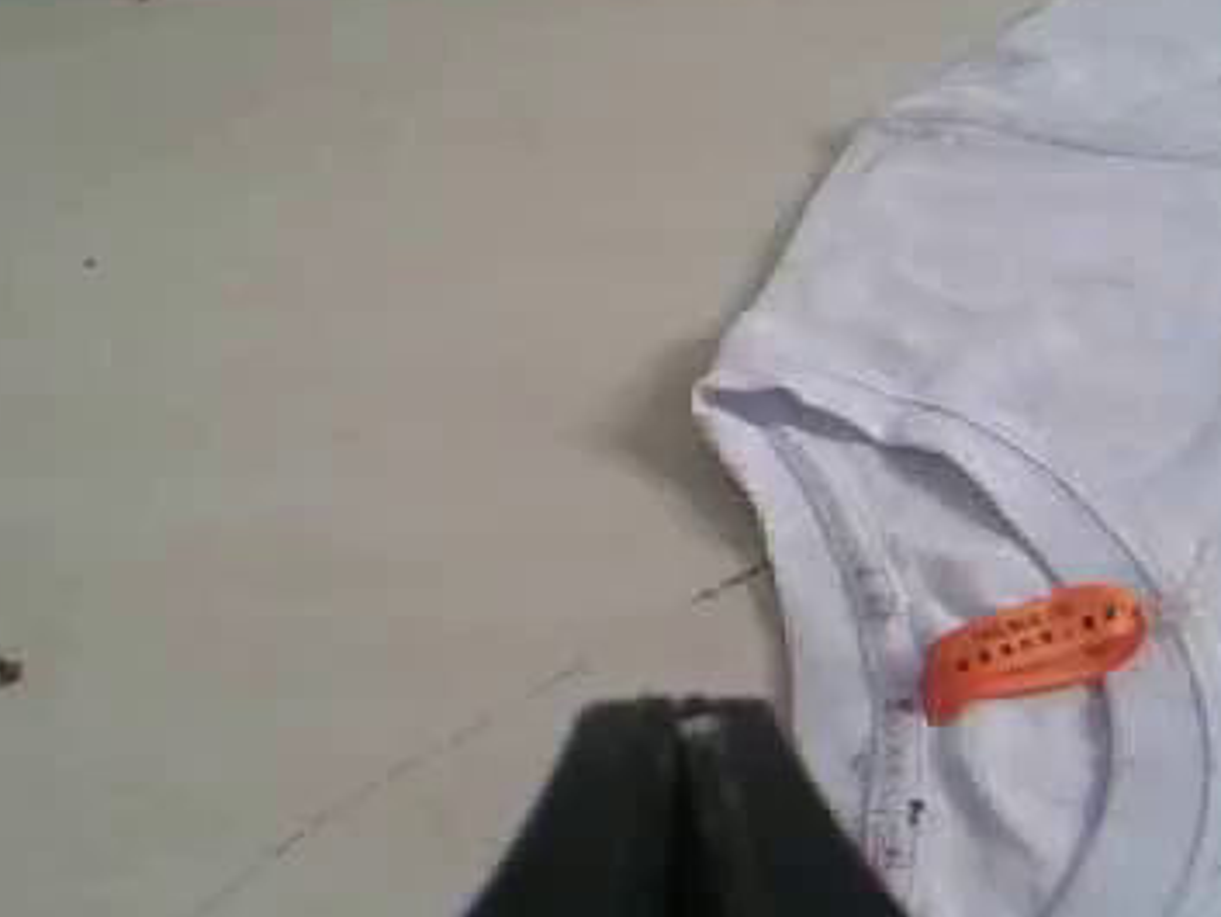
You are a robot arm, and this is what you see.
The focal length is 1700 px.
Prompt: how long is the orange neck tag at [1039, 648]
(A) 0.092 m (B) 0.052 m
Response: B

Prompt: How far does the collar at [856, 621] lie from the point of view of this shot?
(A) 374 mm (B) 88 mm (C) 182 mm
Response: A

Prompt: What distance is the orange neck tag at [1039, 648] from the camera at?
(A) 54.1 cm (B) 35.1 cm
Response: B

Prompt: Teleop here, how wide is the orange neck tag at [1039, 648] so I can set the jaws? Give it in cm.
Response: 1.9 cm.

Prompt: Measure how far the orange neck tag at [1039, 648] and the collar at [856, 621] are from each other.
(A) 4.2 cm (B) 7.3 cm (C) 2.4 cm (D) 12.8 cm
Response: A

